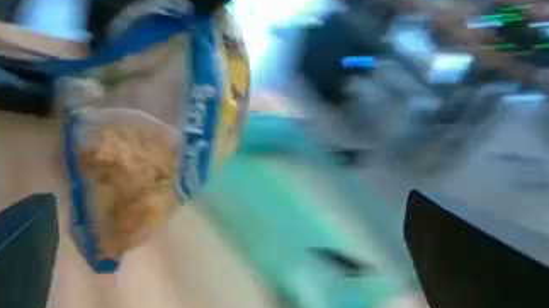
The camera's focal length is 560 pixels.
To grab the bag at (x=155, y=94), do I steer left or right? left
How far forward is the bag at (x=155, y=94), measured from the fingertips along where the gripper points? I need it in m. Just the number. 0.090
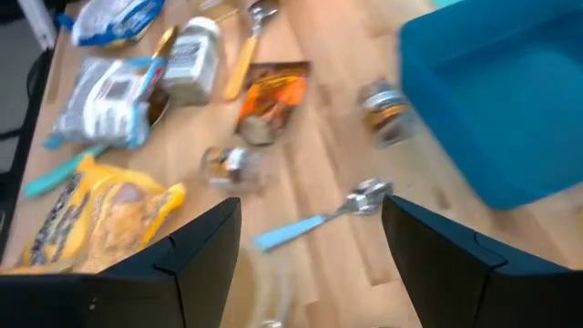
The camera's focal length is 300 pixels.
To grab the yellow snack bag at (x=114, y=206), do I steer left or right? left
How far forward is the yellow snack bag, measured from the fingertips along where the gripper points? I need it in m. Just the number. 0.140
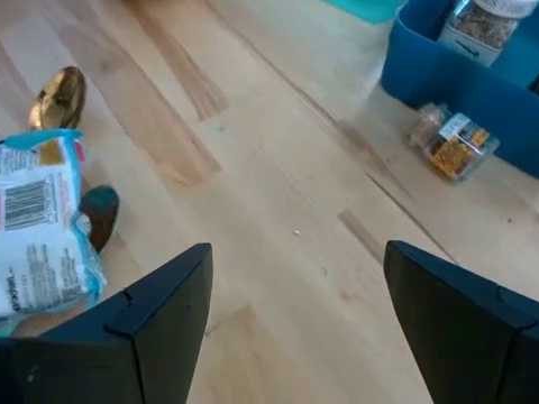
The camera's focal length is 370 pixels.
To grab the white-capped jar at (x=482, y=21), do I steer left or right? right
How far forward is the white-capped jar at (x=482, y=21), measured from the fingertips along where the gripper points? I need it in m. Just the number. 0.175
